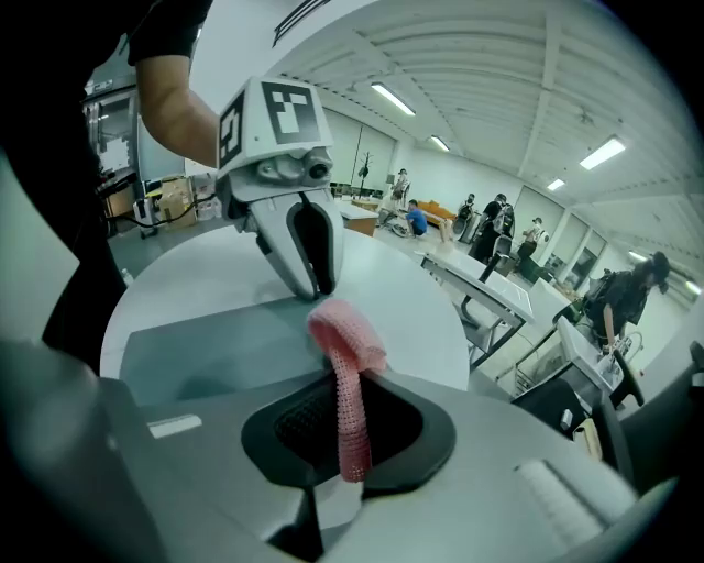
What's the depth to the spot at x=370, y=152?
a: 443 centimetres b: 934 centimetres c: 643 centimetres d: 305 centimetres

a

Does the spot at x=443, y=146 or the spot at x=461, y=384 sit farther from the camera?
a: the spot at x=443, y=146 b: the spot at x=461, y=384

a

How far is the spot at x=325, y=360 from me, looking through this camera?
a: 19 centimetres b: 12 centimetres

b

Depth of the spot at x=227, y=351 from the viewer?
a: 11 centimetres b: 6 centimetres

a

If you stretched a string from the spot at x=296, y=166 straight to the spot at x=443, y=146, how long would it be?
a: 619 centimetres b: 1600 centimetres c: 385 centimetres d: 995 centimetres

a

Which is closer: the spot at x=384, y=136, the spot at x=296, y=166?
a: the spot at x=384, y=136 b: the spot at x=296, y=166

b

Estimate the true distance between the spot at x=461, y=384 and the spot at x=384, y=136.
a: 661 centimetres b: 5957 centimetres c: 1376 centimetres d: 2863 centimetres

a

